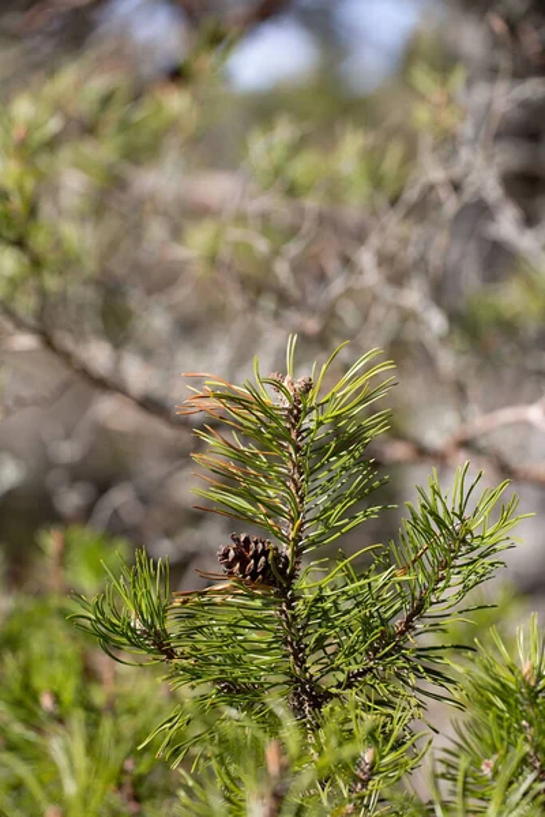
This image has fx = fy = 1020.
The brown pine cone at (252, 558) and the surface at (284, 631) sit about 4.9 centimetres from each other.
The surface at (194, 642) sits 59.1 centimetres from the camera.
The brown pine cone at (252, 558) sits 58.4 centimetres from the camera.
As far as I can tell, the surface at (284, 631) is 59.6 centimetres from the camera.
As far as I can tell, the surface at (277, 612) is 60.5 centimetres from the camera.
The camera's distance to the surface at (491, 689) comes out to 57.8 centimetres.
